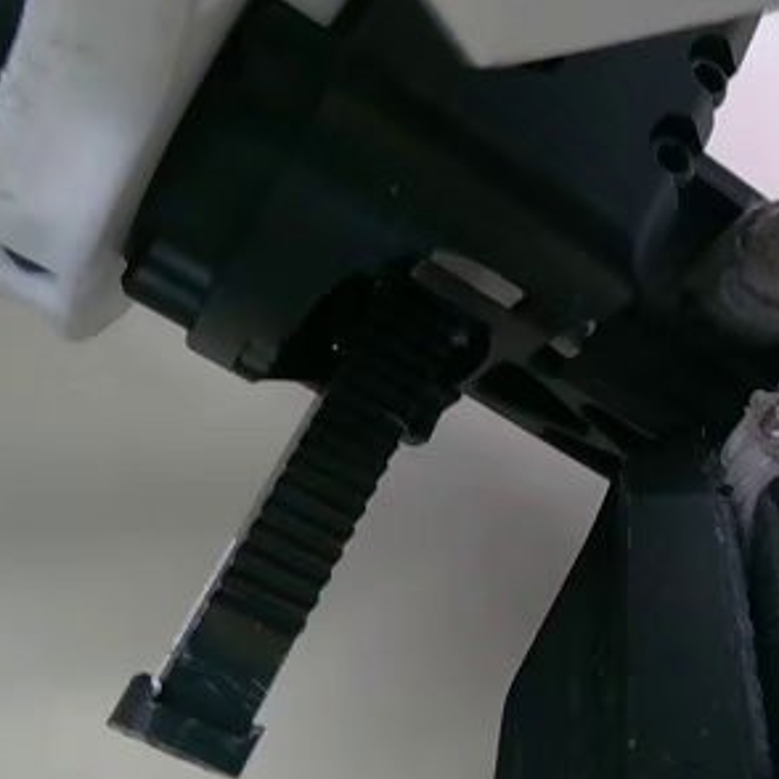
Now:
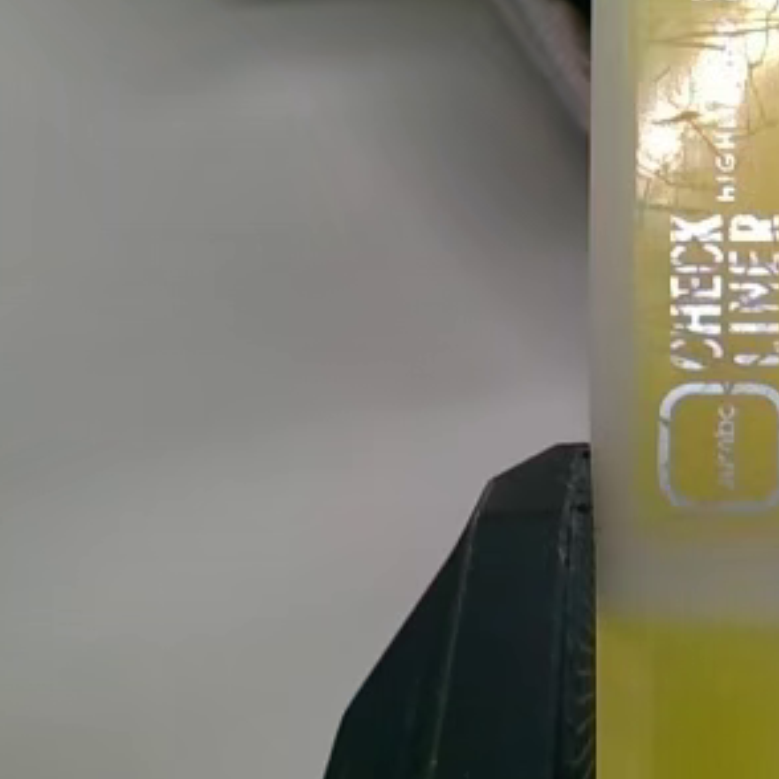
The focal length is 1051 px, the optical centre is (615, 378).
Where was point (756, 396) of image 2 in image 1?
out of view
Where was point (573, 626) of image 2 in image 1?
on the gripper
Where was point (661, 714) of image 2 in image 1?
out of view
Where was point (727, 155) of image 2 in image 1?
out of view
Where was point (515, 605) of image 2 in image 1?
on the gripper
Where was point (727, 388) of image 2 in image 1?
out of view
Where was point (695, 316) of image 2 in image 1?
out of view
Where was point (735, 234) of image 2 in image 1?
out of view
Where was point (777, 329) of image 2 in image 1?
out of view
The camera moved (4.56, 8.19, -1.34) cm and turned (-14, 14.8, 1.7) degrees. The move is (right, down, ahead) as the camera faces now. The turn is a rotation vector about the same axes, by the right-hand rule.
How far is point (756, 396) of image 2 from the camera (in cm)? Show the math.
In image 1: out of view, so can't triangulate
Estimated depth ≈ 9.3 cm
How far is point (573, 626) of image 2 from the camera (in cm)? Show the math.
In image 1: it moves with the camera, so can't triangulate
Estimated depth ≈ 6.9 cm
